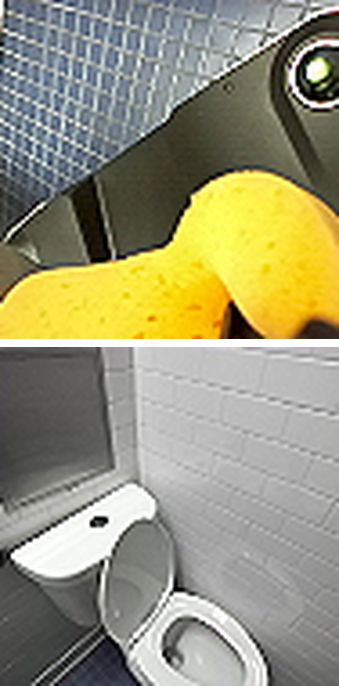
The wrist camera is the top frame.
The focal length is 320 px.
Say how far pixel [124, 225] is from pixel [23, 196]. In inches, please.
about 28 in
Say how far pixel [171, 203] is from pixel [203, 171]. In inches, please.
about 4 in
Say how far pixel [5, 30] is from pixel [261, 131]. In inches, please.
about 38 in
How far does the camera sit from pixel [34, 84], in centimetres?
about 93 cm
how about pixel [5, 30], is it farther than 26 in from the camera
yes
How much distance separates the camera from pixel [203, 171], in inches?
about 13 in
